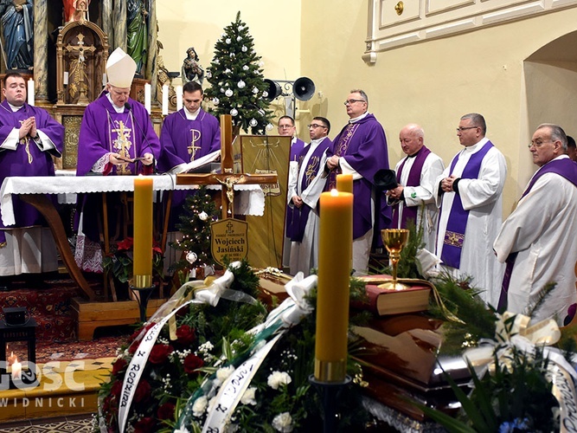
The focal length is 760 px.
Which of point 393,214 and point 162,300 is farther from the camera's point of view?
point 393,214

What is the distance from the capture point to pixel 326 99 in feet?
32.3

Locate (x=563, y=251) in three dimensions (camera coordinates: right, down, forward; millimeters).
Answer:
(1813, 231, 5011)

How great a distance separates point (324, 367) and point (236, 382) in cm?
48

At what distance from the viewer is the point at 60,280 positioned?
5.99 m

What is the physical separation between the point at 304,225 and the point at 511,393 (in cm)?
649

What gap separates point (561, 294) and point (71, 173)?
4.39 m

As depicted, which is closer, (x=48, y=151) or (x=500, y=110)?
(x=48, y=151)

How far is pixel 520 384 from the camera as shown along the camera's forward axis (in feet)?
3.64

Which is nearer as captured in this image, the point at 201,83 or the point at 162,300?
the point at 162,300

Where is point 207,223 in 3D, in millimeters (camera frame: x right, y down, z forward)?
(-542, 49, 5027)

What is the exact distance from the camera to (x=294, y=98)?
398 inches

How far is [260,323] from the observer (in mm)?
1803

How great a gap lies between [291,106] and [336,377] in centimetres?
928

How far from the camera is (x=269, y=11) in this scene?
10442 millimetres

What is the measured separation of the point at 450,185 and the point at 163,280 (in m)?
2.44

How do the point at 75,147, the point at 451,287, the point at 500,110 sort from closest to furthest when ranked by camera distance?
the point at 451,287 → the point at 500,110 → the point at 75,147

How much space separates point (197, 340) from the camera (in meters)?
1.92

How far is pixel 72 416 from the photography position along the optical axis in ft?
11.9

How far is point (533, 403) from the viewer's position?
1113 millimetres

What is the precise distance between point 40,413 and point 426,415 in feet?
9.23

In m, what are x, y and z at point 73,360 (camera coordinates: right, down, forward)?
(-1.24, 0.84, 4.36)

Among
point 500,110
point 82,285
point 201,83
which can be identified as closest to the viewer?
point 82,285
